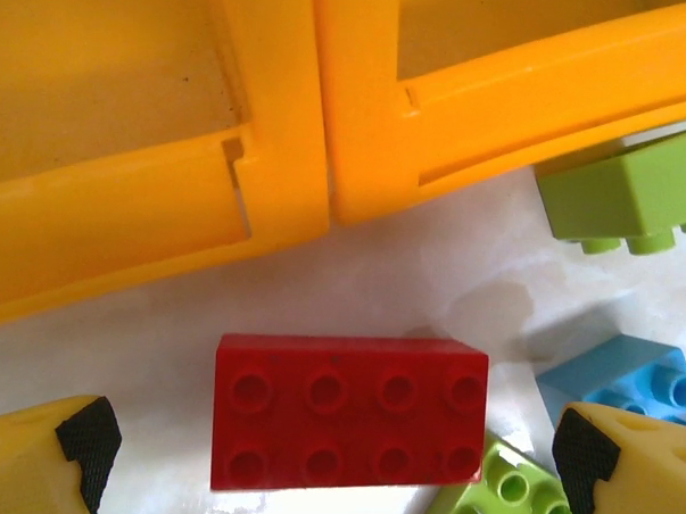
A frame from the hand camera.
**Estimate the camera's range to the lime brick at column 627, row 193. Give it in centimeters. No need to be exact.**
Roughly 10 cm

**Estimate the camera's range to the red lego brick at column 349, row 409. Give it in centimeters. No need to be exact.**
Roughly 10 cm

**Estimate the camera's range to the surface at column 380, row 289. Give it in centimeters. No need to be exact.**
Roughly 12 cm

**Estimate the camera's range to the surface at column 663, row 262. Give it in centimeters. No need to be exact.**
Roughly 14 cm

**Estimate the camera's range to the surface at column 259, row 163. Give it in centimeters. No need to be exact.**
Roughly 7 cm

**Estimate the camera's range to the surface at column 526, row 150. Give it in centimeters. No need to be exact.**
Roughly 9 cm

